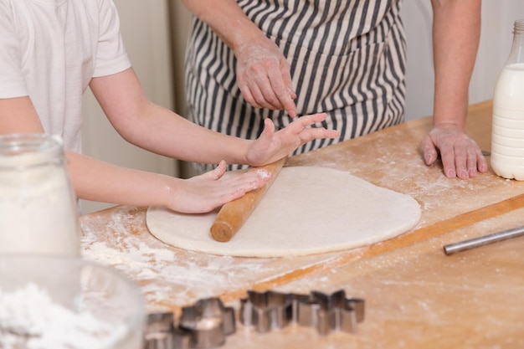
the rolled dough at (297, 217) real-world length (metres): 0.38
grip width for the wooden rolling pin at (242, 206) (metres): 0.03
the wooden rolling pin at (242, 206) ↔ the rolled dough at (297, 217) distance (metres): 0.08
